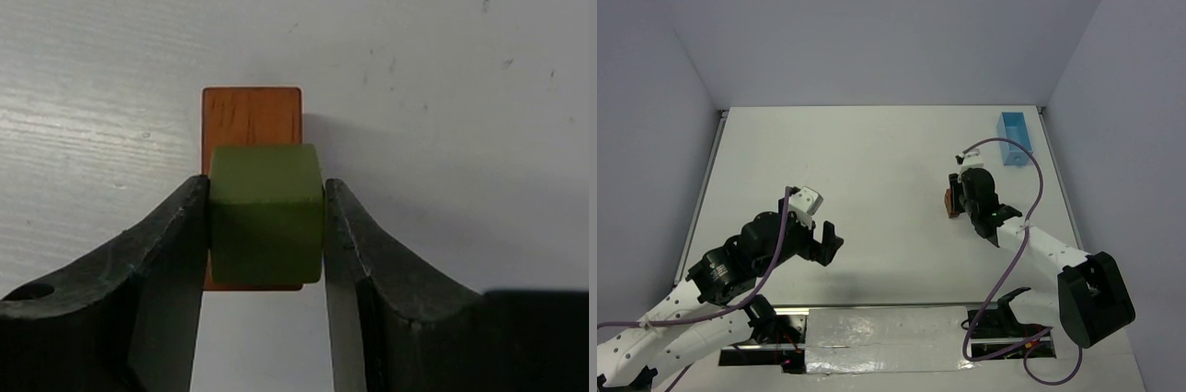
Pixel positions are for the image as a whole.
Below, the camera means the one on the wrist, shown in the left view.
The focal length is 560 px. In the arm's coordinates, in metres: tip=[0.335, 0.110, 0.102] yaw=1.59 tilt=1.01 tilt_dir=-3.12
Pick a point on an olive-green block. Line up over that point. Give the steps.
Olive-green block: pixel (267, 213)
Going straight down, the gripper lands at: (266, 192)
Error right in the image ≈ 0.001 m
Error up in the image ≈ -0.005 m
Image right, in the arm's axes = (cos(yaw), sin(yaw)) = (cos(1.59), sin(1.59)) = (-0.019, 1.000)
Image up, in the arm's axes = (-sin(yaw), cos(yaw)) = (-1.000, -0.019)
Move = error right * image right + error up * image up = 0.001 * (-0.019, 1.000) + (-0.005) * (-1.000, -0.019) = (0.005, 0.001) m
New position = tip + move = (0.335, 0.110) + (0.005, 0.001) = (0.340, 0.111) m
Distance to move = sqrt(0.005^2 + 0.001^2) = 0.005 m
Lined up to begin with (within 0.02 m)? 0.005 < 0.02, so yes
